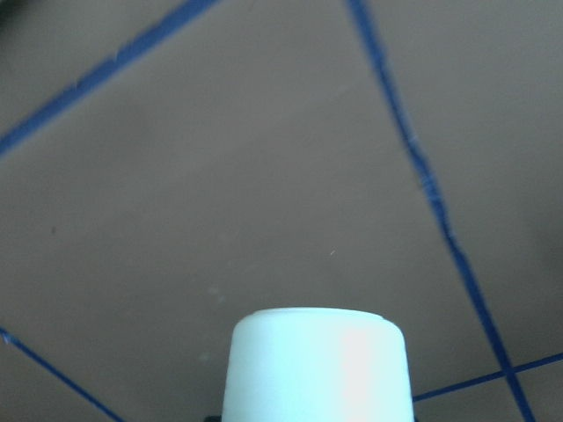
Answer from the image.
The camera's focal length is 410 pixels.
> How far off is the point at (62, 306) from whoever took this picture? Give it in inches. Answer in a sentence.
The distance between the lens and the point at (62, 306) is 14.4 inches.
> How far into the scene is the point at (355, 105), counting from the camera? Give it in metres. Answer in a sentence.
The point at (355, 105) is at a depth of 0.255 metres.
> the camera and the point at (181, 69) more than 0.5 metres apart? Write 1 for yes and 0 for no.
0
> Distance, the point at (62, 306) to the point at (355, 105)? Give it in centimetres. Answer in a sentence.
The point at (62, 306) and the point at (355, 105) sit about 30.6 centimetres from each other.
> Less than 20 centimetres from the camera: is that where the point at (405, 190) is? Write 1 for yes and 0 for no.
0
